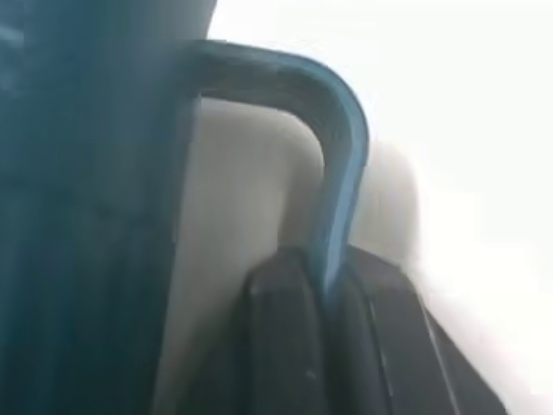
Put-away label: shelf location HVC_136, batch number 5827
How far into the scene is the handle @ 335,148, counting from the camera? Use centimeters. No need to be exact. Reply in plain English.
Relative to the camera, the handle @ 335,148 sits at a depth of 9 centimetres.

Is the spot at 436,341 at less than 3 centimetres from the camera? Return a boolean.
False

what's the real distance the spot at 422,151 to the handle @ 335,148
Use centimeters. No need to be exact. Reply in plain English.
The 3D distance between the spot at 422,151 and the handle @ 335,148 comes to 3 centimetres.

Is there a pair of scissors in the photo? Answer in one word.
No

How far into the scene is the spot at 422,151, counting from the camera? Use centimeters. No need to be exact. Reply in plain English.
The camera's distance to the spot at 422,151 comes out to 11 centimetres.

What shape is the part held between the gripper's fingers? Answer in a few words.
A curved, hook-like bend

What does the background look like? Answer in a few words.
Plain, bright white surface

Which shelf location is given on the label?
The shelf location on the label is HVC_136.

